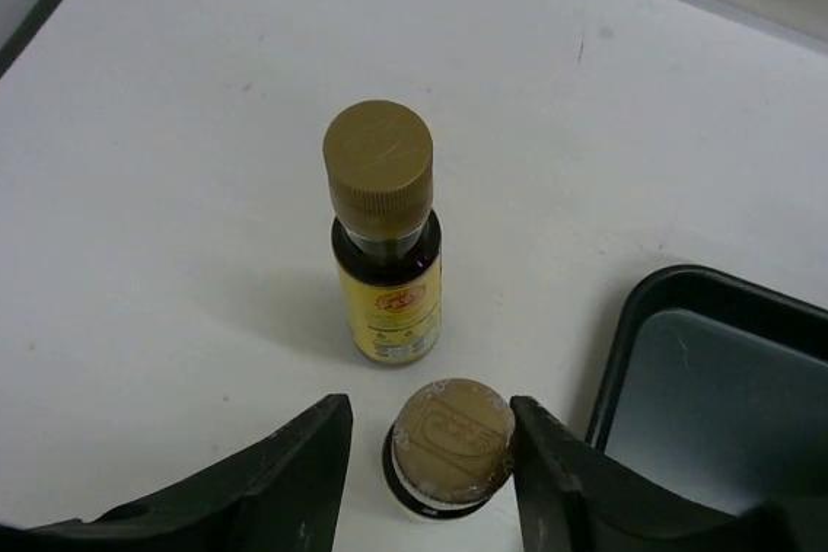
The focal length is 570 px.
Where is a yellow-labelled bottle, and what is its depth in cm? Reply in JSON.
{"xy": [376, 142], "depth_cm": 14.2}
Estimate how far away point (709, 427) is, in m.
0.285
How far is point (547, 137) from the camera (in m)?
0.325
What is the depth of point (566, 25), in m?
0.349
